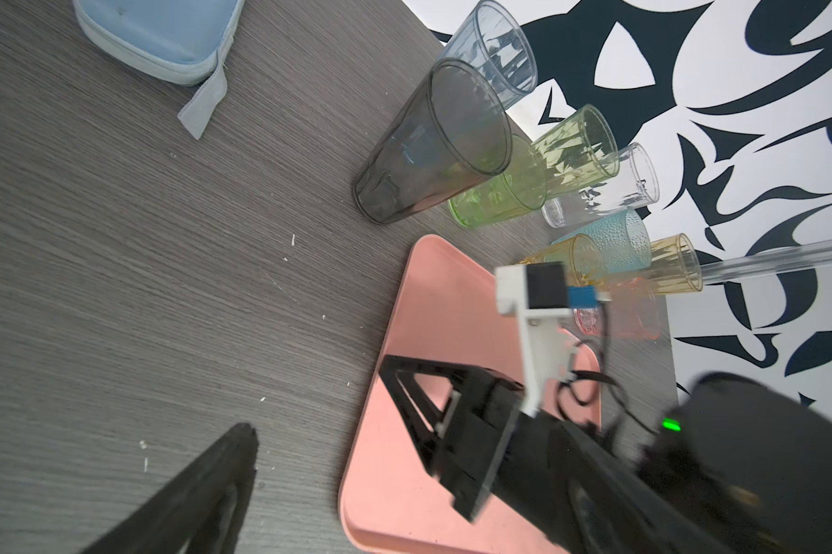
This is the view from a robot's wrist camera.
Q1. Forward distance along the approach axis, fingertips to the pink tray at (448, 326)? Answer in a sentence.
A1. Only counting the approach direction, the pink tray is forward of the fingertip plane by 21.7 cm.

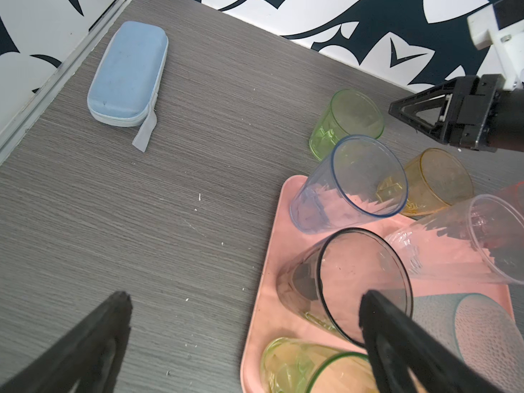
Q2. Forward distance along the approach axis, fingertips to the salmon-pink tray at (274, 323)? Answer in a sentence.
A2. Only counting the approach direction, the salmon-pink tray is forward of the fingertip plane by 12.1 cm.

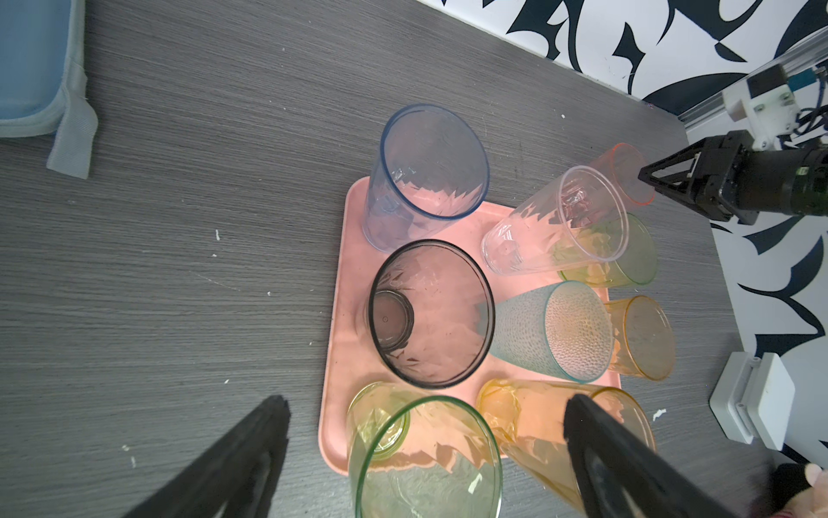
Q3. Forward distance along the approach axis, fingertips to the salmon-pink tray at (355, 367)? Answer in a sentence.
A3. Only counting the approach direction, the salmon-pink tray is forward of the fingertip plane by 14.1 cm.

